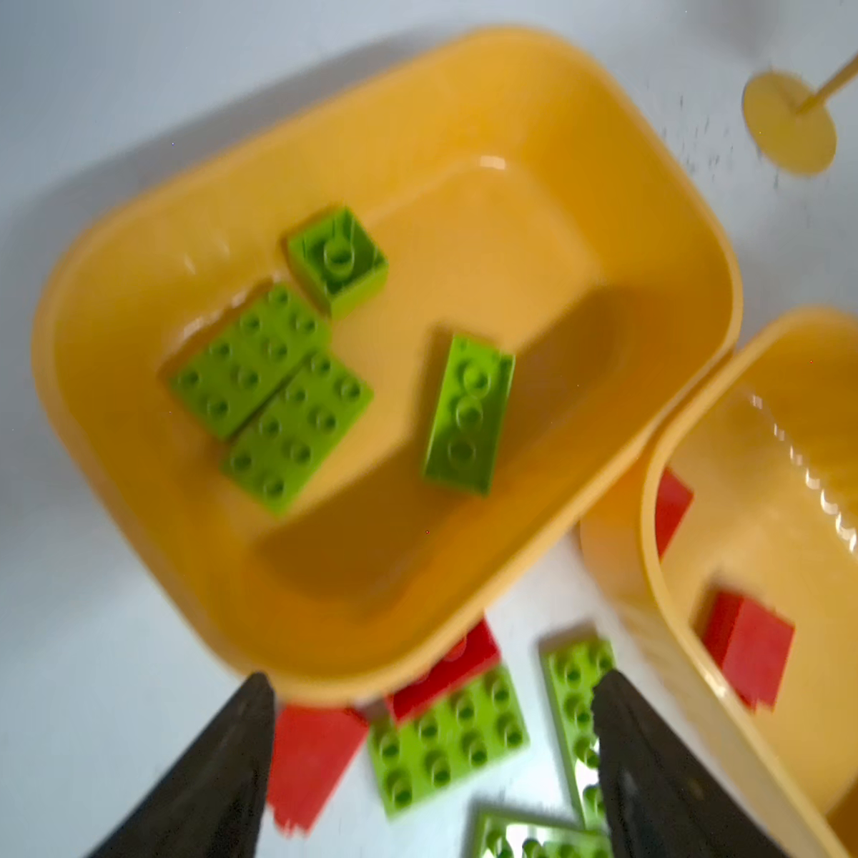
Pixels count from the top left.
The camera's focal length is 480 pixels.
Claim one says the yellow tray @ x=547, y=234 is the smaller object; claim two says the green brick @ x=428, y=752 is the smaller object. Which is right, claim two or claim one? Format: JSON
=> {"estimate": "claim two"}
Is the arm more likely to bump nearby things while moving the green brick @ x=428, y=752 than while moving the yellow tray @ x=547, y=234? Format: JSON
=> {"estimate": "no"}
